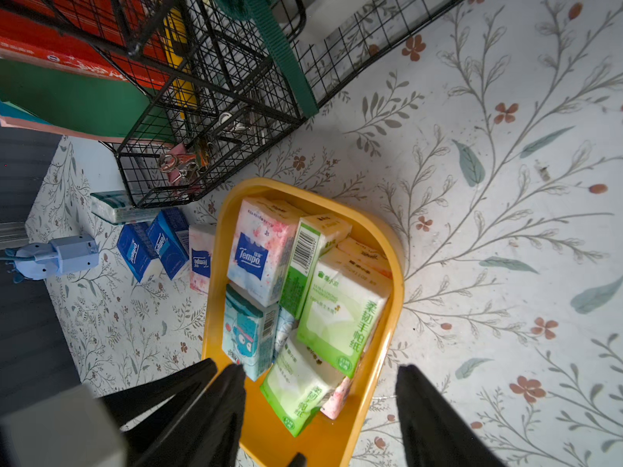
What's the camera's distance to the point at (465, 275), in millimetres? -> I'd say 203 millimetres.
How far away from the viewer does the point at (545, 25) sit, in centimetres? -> Maybe 15.7 centimetres.
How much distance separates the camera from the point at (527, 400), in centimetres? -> Depth: 19.3 centimetres.
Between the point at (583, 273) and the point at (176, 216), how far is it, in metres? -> 0.416 metres
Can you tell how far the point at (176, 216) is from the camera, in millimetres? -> The depth is 364 millimetres.
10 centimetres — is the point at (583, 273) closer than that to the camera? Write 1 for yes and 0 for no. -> 0
